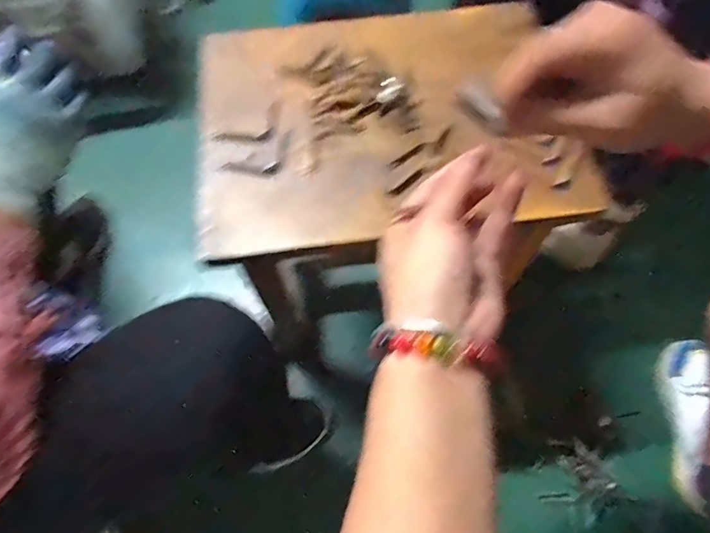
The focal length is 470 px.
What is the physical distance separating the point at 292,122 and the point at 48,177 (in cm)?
22.3

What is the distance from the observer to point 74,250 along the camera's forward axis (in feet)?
2.802

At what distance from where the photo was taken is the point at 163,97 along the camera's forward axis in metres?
1.119

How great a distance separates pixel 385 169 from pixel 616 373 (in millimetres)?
565

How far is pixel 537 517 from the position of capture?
0.681 metres

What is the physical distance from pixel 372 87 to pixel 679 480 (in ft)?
2.249

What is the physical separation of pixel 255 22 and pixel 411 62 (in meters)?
0.876

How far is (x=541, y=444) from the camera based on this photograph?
721mm

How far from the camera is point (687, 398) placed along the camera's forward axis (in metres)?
0.703

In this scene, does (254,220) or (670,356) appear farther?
(670,356)

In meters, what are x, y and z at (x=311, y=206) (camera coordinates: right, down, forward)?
(-0.042, -0.057, 0.451)

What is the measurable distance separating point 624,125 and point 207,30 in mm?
1236

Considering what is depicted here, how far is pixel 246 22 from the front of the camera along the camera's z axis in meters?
1.253

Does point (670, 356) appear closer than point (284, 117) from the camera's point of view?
No

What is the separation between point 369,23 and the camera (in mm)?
557

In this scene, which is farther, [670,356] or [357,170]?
[670,356]

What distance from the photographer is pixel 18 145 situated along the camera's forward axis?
372 mm

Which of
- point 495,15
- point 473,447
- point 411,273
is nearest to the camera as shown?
point 473,447

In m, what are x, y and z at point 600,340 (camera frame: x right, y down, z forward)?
(0.413, 0.123, 0.787)

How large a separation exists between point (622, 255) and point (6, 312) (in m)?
0.832

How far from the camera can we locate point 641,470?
68.4 cm

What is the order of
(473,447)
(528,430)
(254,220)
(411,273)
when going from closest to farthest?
(473,447) → (411,273) → (254,220) → (528,430)

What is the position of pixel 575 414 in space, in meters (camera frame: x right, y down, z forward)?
(0.349, 0.233, 0.738)
